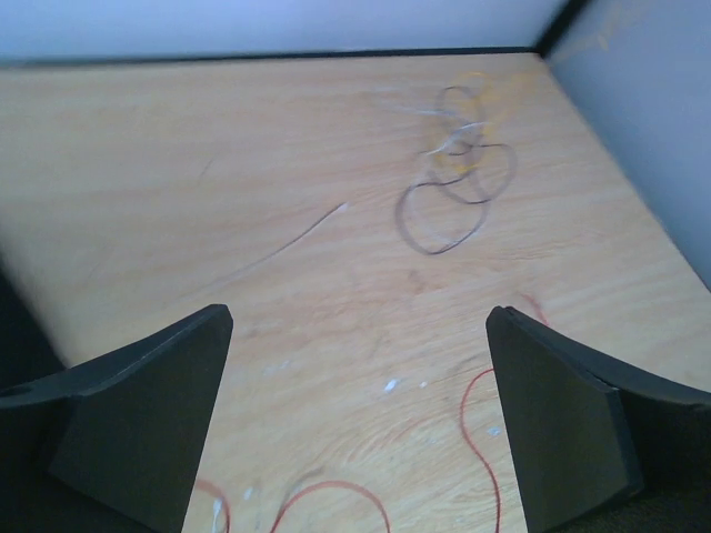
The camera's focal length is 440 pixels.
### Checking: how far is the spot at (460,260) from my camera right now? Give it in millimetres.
525 millimetres

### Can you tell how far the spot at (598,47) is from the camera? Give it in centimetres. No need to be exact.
76 centimetres

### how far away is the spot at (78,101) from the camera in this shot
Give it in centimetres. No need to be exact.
47 centimetres

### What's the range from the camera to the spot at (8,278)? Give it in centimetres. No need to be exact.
35 centimetres

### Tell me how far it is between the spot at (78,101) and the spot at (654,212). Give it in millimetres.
860 millimetres

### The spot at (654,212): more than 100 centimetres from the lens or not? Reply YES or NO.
NO

